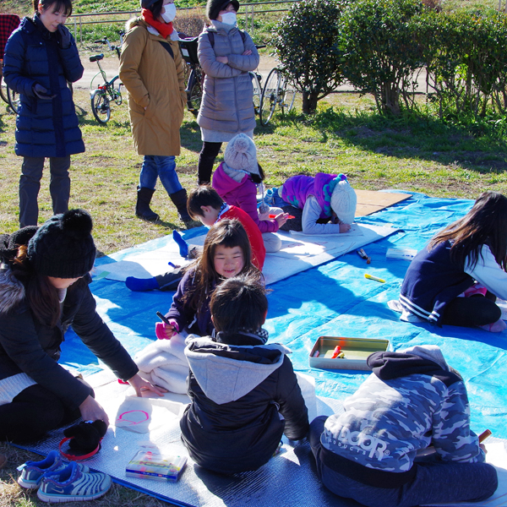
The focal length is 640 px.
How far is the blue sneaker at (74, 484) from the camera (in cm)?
213.7
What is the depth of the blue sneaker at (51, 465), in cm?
218.4
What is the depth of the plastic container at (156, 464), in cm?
225.0
